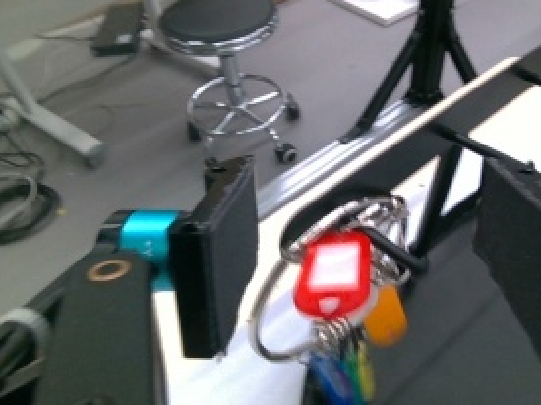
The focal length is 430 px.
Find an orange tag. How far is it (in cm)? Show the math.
Pixel: (386, 321)
Endpoints: (364, 323), (402, 310)
Apparent size = sqrt((402 - 364)**2 + (323 - 310)**2) = 40 px
True size ~ 2.2 cm
Depth = focal length * true size / apparent size = 430 * 2.2 / 40 = 23.7 cm
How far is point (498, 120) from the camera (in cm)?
48.2
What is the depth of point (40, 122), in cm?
145.2
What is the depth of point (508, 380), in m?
0.29
